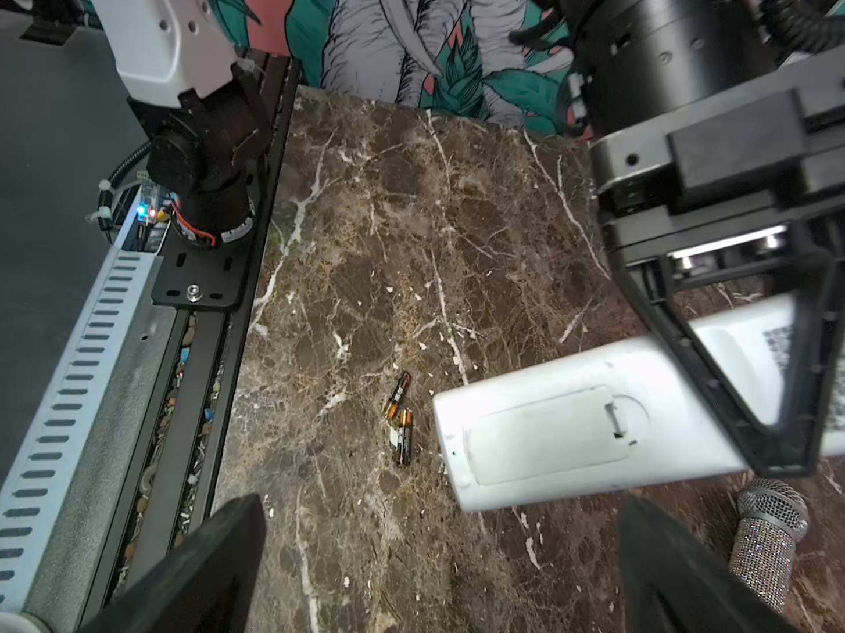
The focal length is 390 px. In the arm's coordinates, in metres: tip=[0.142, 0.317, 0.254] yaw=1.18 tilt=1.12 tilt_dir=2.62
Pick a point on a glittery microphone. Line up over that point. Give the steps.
Glittery microphone: pixel (772, 506)
Going straight down, the gripper lands at: (348, 579)
Error right in the image ≈ 0.361 m
Error up in the image ≈ 0.048 m
Image right, in the arm's axes = (cos(yaw), sin(yaw)) = (cos(1.18), sin(1.18)) = (0.381, 0.925)
Image up, in the arm's axes = (-sin(yaw), cos(yaw)) = (-0.925, 0.381)
Move = error right × image right + error up × image up = 0.361 × (0.381, 0.925) + 0.048 × (-0.925, 0.381) = (0.093, 0.352) m
New position = tip + move = (0.142, 0.317) + (0.093, 0.352) = (0.235, 0.669) m
Length of the move = √(0.093² + 0.352²) = 0.364 m
Lined up to begin with (within 0.02 m)? 0.364 ≥ 0.02, so no
